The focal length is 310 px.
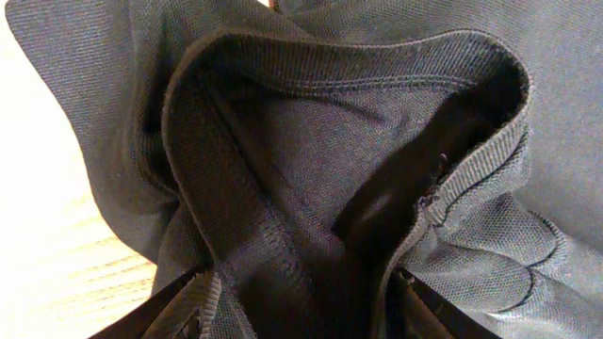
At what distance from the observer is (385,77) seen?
0.355 ft

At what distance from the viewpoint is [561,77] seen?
0.439ft

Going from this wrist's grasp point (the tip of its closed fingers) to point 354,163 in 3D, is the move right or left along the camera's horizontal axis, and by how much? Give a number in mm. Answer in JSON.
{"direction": "right", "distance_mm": 21}

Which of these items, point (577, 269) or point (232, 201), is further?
point (577, 269)

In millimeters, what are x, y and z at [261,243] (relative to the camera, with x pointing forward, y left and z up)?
(94, 13, -22)

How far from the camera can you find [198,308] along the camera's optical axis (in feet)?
0.265

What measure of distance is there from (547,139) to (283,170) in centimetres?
12.4

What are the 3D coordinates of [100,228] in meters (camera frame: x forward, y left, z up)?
(0.143, 0.095, -0.027)

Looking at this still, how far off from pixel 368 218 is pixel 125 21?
0.119 metres

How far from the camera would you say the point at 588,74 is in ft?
0.438

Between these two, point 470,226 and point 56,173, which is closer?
point 470,226

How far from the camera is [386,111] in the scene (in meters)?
0.114

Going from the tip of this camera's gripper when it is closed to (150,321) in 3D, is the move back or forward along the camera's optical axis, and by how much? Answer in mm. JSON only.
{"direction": "back", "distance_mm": 36}

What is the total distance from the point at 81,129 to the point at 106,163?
0.055 ft

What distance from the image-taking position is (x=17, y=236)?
14.1 cm

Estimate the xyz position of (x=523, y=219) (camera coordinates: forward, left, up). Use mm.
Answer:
(117, -85, -19)

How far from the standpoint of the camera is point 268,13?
0.116 m

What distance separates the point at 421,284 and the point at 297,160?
0.198ft

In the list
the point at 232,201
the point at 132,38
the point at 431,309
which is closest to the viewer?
the point at 431,309

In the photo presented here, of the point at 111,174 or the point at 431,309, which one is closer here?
the point at 431,309

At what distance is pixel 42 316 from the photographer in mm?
154

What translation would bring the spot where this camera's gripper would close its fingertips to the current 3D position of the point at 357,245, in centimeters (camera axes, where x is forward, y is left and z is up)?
(1.8, -2.1, 0.6)

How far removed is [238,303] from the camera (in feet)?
0.298

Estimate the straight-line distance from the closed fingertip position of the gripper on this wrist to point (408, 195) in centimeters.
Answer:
5.1

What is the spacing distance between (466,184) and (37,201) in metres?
0.178

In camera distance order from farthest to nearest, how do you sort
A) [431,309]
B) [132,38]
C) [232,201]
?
1. [132,38]
2. [232,201]
3. [431,309]

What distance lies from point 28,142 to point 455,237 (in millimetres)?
179
